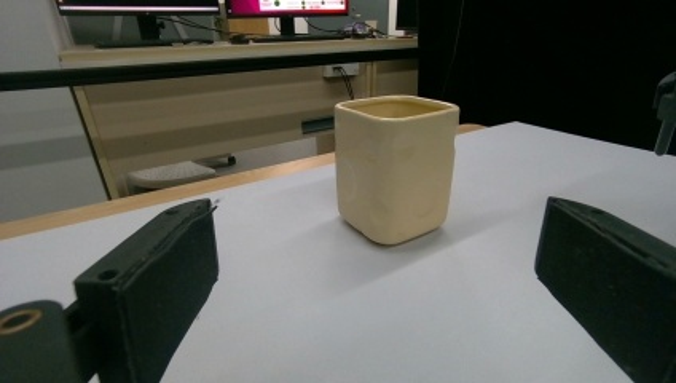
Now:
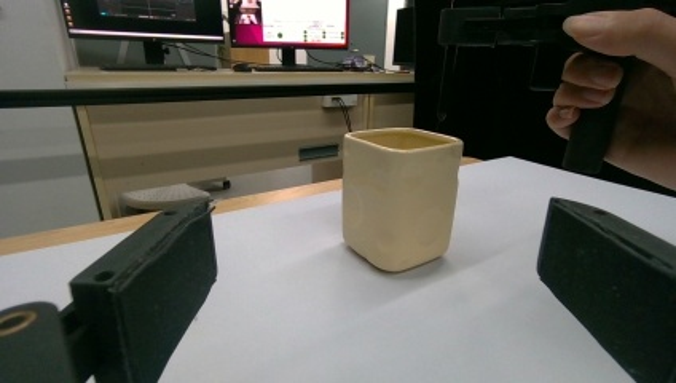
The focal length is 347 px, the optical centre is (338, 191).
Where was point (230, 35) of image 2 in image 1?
[225, 6]
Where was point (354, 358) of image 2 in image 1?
[347, 332]
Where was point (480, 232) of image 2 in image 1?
[481, 201]
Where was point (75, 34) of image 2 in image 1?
[66, 11]
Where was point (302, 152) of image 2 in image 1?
[305, 125]
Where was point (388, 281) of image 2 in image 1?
[384, 255]
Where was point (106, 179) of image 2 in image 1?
[110, 160]
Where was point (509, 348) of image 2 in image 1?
[504, 319]
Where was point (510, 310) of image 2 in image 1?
[508, 280]
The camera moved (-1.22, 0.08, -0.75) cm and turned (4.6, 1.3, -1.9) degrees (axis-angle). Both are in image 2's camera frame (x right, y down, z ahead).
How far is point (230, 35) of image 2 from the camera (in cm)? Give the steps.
Same point in image 1: (225, 6)
Lens distortion: small
Without the rotation = (225, 6) rotated by (-4.6, -1.3, 1.9) degrees = (226, 36)
Disparity in x = 226 - 230 = -4 px, too small to triangulate
Estimated depth ~ 163.8 cm
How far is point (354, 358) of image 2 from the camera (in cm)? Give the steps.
Same point in image 1: (347, 332)
Lens distortion: small
Without the rotation = (347, 332) rotated by (-4.6, -1.3, 1.9) degrees = (334, 366)
Disparity in x = 334 - 354 = -20 px
Pixels from centre = 334 - 338 = -4 px
Depth = (focal length * move right - pixels from centre * move ahead) / disparity = (347 * (-1.22) - (-4) * (-0.75)) / (-20) = (-423.34 - 3) / (-20) = -426.34 / (-20) = 21.3 cm
